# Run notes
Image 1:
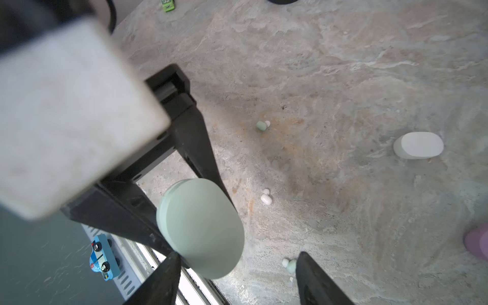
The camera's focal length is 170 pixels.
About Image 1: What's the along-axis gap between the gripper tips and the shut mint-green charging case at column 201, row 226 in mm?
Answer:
17
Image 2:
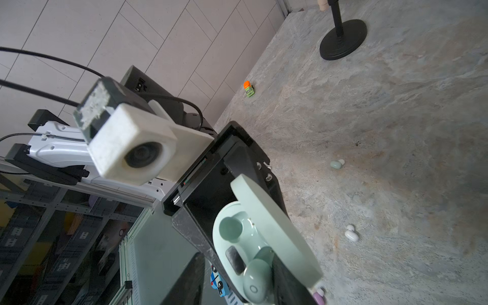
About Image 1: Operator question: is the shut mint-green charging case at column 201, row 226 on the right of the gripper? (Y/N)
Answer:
N.
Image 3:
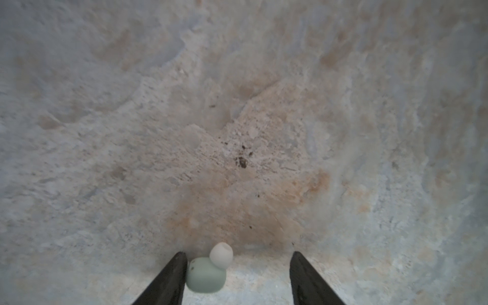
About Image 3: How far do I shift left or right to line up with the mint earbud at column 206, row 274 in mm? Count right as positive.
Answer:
-14
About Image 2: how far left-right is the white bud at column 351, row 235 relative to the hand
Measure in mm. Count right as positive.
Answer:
+215
